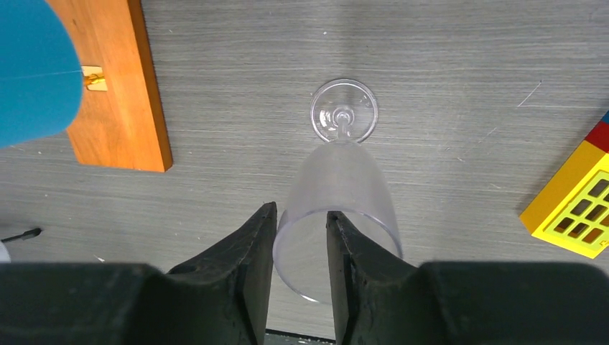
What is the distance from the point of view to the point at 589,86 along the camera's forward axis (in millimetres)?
264

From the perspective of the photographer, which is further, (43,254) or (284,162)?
(43,254)

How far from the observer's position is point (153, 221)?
1.418 feet

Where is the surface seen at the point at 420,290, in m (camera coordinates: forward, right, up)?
(0.035, 0.013, -0.013)

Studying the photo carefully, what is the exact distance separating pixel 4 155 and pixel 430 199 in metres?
0.563

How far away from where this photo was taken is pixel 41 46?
126 millimetres

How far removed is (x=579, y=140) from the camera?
0.936 feet

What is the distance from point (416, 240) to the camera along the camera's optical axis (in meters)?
0.368

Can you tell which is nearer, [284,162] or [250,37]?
[250,37]

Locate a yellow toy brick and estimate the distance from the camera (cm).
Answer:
(574, 205), 27.9 cm

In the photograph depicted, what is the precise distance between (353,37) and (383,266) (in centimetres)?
25.1

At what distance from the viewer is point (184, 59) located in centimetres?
31.7

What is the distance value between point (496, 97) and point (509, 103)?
1.4 centimetres

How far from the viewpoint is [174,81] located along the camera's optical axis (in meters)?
0.330

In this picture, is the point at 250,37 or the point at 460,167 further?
the point at 460,167

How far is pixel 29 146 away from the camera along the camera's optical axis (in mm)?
410

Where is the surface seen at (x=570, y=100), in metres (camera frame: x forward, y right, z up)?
(0.271, 0.233, 0.065)

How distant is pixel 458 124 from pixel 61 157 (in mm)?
485

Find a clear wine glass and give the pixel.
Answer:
(345, 180)
